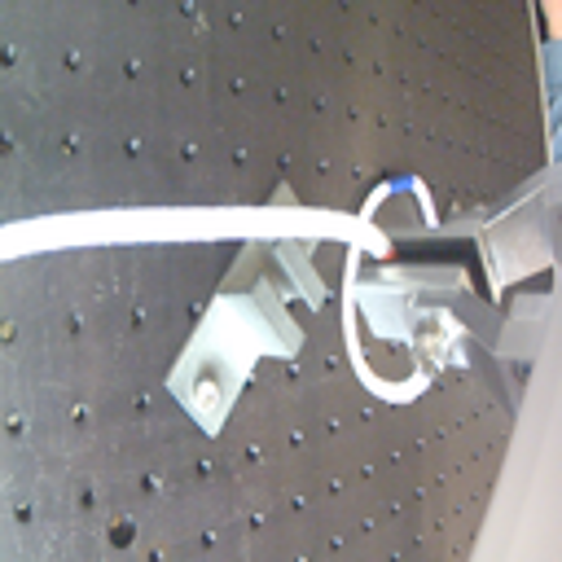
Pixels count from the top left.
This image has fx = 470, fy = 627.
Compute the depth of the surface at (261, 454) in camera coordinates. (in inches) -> approximately 8.1 in
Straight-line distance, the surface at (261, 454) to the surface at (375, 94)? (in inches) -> approximately 6.4 in
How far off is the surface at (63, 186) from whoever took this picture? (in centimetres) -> approximately 15.6 cm
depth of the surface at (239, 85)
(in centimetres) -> approximately 20.4 cm
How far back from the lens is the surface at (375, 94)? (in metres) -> approximately 0.259 m
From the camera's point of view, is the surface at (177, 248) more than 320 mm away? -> no
